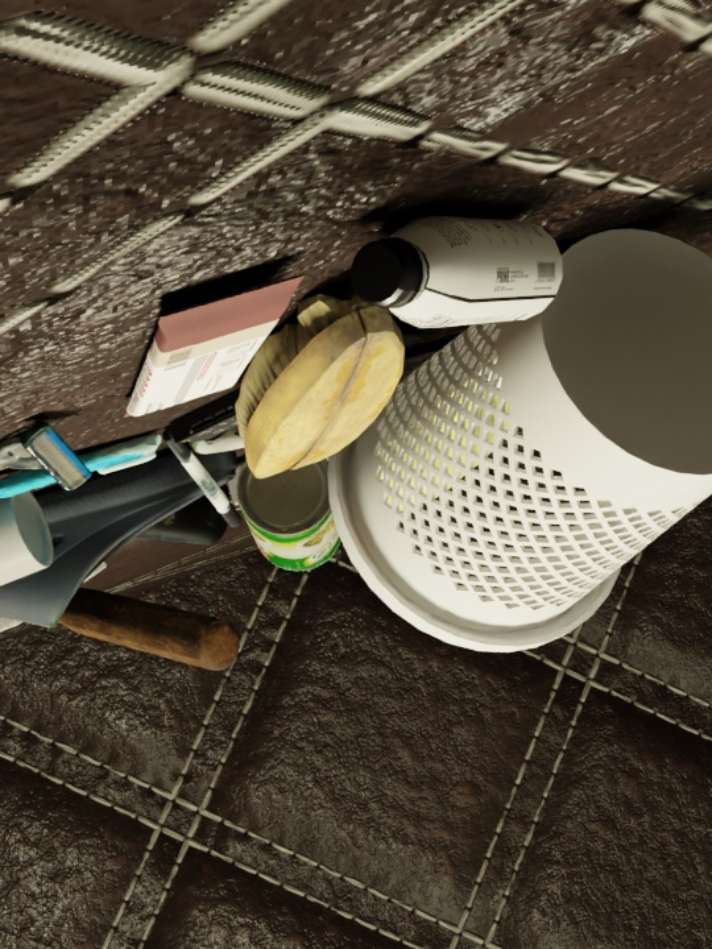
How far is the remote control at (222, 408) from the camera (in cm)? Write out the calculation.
Opposite edges: (162, 440), (430, 337)
True size across the view ≈ 15.7 cm
Apparent size = √((430 − 162)² + (440 − 337)²) = 287 px
Focal length ≈ 1210 px
Depth = focal length × true size / apparent size = 1210 × 15.7 / 287 = 66.2 cm
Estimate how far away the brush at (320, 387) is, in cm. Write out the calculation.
Opposite edges: (245, 457), (394, 319)
True size across the view ≈ 9.7 cm
Apparent size = √((394 − 245)² + (457 − 319)²) = 203 px
Depth = focal length × true size / apparent size = 1210 × 9.7 / 203 = 57.8 cm
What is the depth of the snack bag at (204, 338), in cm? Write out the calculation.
Opposite edges: (126, 414), (302, 279)
True size across the view ≈ 9.3 cm
Apparent size = √((302 − 126)² + (414 − 279)²) = 222 px
Depth = focal length × true size / apparent size = 1210 × 9.3 / 222 = 50.7 cm
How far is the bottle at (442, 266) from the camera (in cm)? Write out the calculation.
Opposite edges: (349, 276), (562, 265)
True size across the view ≈ 8.1 cm
Apparent size = √((562 − 349)² + (276 − 265)²) = 213 px
Depth = focal length × true size / apparent size = 1210 × 8.1 / 213 = 46.0 cm
